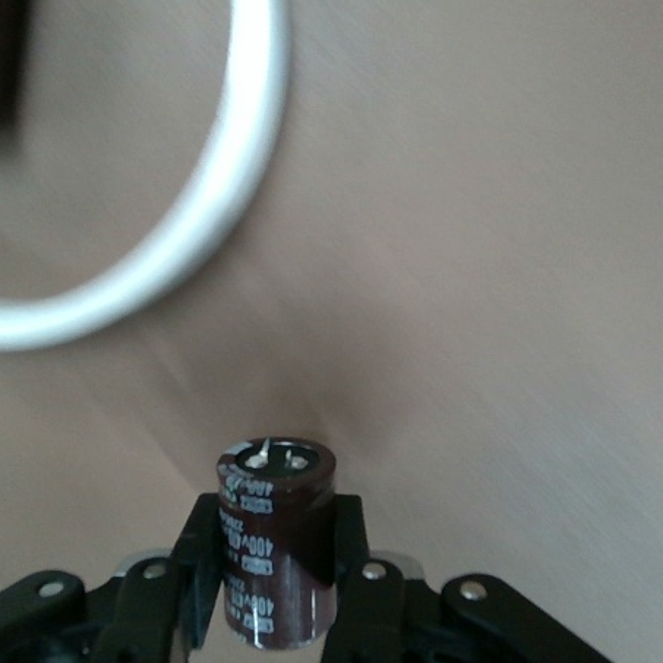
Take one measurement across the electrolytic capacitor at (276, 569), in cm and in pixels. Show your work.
True span: about 5.1 cm
Endpoints: (276, 438), (276, 649)
Span in pixels = 649 - 438 = 211 px
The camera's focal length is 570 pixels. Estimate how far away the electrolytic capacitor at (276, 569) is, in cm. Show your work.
Distance from the camera = focal length * true span / span in pixels = 570 * 5.1 / 211 = 13.8 cm
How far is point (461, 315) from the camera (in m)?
0.165
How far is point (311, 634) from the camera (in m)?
0.138
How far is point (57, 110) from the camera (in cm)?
16.4
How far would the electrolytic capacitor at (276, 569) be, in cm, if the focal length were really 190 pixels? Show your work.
Distance from the camera = focal length * true span / span in pixels = 190 * 5.1 / 211 = 4.6 cm
